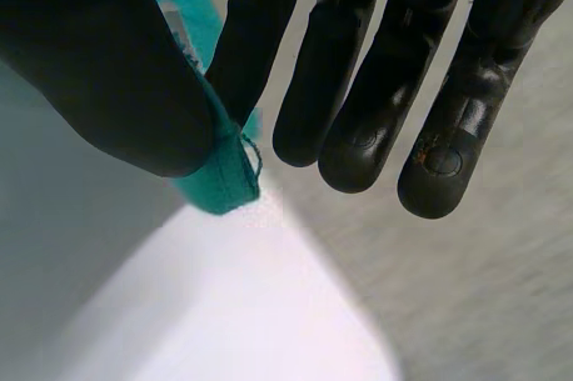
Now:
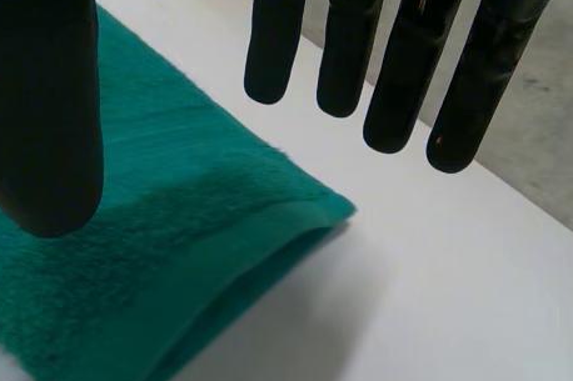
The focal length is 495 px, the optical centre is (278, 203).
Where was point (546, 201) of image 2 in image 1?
[350, 283]
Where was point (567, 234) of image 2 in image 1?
[357, 317]
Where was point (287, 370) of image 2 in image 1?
out of view
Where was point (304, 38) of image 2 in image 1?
hidden
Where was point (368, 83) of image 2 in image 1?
hidden
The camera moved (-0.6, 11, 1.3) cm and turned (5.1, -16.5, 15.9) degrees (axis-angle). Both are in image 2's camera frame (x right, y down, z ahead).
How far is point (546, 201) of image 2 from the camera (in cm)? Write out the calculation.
Same point in image 1: (350, 283)
Lens distortion: small
With the camera's turn undone = (350, 283) rotated by (-5.1, 16.5, -15.9) degrees = (536, 292)
Shift in y = 292 - 201 = 91 px
Pixels from centre = 292 - 203 = 89 px
Depth = (focal length · move down - pixels from centre · move ahead) / shift = (495 · 11 - 89 · 1.3) / 91 = (5445 - 115.7) / 91 = 5329.3 / 91 = 58.6 cm
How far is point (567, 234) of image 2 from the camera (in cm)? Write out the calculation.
Same point in image 1: (357, 317)
Lens distortion: small
With the camera's turn undone = (357, 317) rotated by (-5.1, 16.5, -15.9) degrees = (557, 328)
Shift in y = 328 - 234 = 94 px
Pixels from centre = 328 - 203 = 125 px
Depth = (focal length · move down - pixels from centre · move ahead) / shift = (495 · 11 - 125 · 1.3) / 94 = (5445 - 162.5) / 94 = 5282.5 / 94 = 56.2 cm
